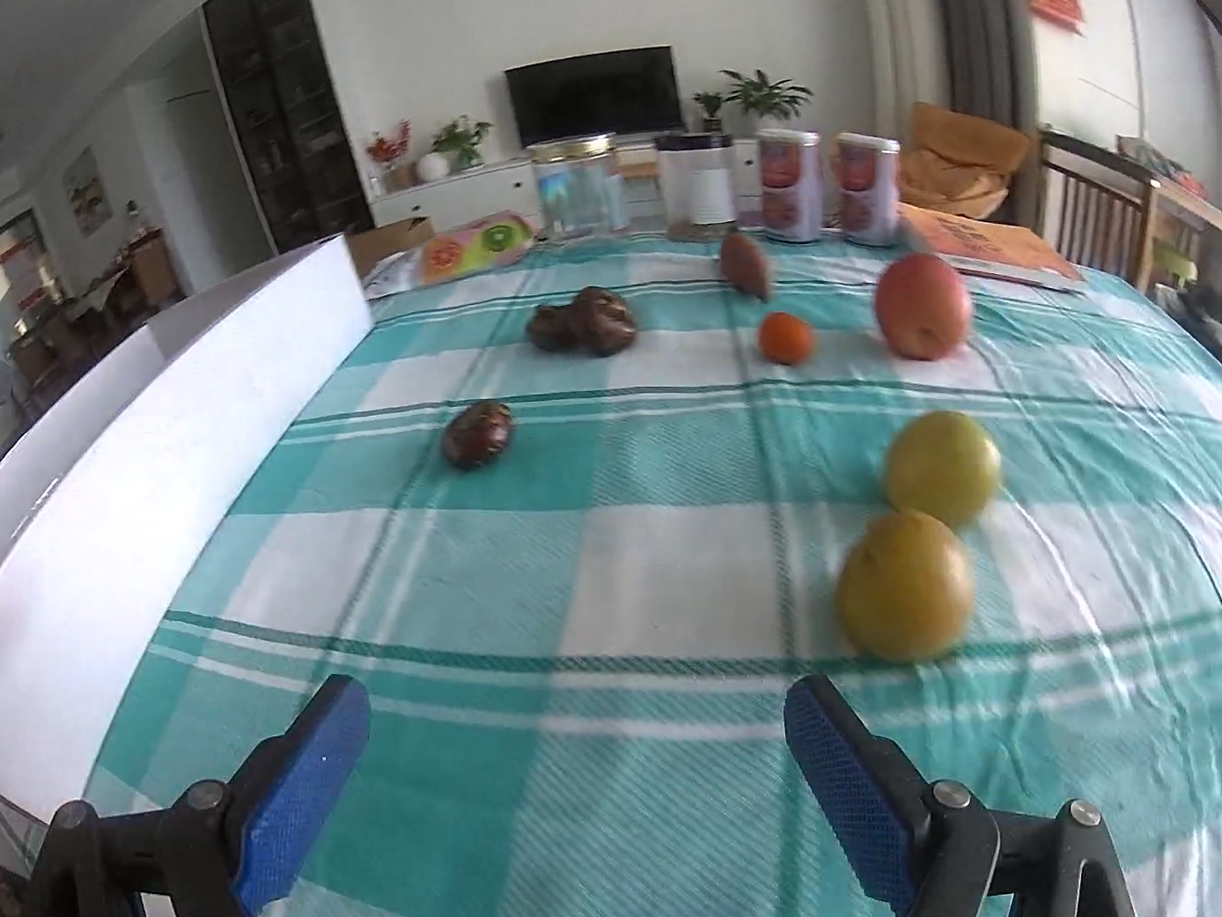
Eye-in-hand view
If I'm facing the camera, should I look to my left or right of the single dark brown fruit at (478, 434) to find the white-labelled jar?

left

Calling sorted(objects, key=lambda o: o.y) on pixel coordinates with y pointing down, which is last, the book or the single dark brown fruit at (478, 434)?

the single dark brown fruit

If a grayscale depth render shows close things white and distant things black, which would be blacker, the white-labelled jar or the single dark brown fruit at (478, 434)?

the white-labelled jar

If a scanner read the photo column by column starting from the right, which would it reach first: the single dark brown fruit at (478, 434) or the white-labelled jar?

the white-labelled jar

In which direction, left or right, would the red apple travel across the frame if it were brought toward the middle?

left

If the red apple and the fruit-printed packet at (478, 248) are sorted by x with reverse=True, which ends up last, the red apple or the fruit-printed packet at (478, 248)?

the fruit-printed packet

